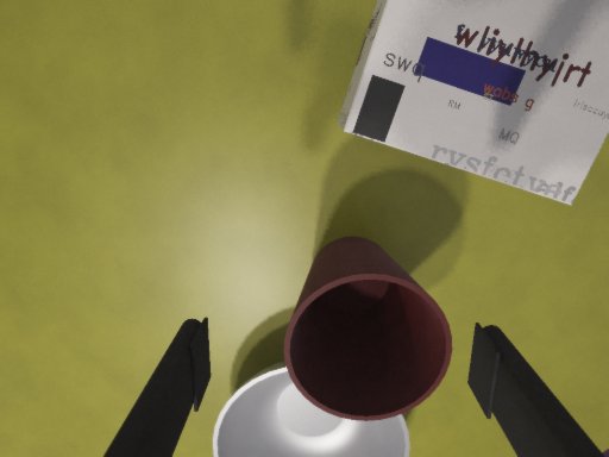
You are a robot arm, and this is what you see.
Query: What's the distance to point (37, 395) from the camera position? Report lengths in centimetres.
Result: 34.9 cm.
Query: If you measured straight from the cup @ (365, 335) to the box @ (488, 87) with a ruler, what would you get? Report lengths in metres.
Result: 0.167 m.
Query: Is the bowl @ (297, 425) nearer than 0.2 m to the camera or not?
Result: No.
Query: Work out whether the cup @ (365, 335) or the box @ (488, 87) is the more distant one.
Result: The cup.
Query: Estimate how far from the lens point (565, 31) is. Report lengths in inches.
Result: 8.1 in.
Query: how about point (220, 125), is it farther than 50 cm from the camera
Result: No.
